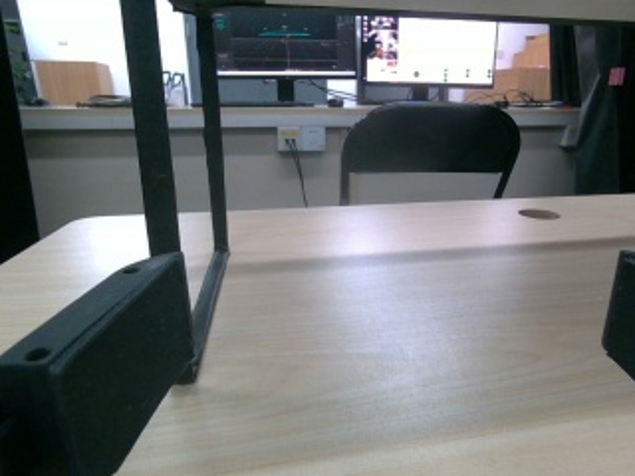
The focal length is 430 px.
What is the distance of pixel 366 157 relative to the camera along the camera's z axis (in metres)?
1.045

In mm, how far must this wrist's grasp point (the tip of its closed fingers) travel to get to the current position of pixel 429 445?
144

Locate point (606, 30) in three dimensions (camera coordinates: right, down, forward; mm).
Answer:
(909, -655, 1280)

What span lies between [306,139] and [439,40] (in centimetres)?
76.8

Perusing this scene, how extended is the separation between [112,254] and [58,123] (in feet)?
3.724

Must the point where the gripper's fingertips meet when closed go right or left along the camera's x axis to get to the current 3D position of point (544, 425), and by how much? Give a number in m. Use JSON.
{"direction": "right", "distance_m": 0.102}

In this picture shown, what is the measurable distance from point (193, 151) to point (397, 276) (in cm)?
126.3

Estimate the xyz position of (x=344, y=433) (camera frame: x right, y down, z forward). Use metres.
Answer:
(0.014, 0.102, 0.223)

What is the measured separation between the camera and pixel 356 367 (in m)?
0.277

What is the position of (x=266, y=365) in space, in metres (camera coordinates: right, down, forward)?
(-0.032, 0.082, 0.282)

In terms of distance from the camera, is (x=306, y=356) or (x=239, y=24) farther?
(x=239, y=24)

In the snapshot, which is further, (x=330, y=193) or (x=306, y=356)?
(x=330, y=193)

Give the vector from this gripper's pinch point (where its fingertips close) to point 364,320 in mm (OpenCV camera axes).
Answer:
(18, 57, 226)

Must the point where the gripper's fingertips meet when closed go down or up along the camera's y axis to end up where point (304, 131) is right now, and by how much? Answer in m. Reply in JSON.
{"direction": "up", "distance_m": 0.386}

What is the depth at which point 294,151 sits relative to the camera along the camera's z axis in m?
1.572

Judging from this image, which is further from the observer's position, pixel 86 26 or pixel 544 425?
pixel 86 26

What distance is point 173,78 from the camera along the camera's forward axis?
174.5 centimetres

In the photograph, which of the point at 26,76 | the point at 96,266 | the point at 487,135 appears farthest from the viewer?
the point at 26,76

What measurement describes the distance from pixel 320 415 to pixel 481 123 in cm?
91.1

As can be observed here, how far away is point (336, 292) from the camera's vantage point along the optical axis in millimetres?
388

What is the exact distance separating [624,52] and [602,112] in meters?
0.186

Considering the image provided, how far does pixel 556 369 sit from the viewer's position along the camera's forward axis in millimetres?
262

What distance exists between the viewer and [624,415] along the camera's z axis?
0.223 metres

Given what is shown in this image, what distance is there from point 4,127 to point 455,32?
1.620 meters

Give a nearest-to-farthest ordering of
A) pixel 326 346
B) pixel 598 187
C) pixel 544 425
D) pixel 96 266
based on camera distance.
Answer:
pixel 544 425 < pixel 326 346 < pixel 96 266 < pixel 598 187

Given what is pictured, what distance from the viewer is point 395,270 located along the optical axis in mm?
431

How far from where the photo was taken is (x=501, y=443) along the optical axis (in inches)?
8.26
